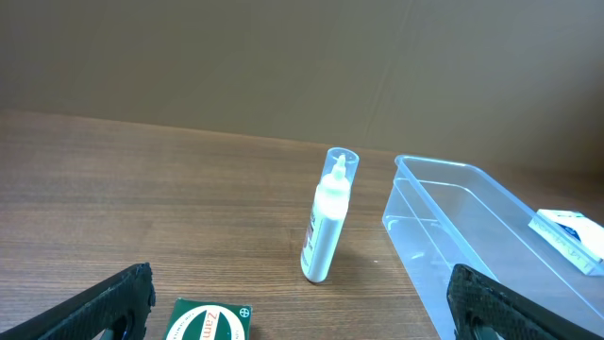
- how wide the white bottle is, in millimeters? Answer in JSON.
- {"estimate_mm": 30}
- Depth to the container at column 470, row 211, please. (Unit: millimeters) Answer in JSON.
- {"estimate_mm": 412}
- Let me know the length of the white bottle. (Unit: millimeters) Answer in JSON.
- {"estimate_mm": 139}
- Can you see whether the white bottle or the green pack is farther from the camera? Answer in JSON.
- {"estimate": "white bottle"}
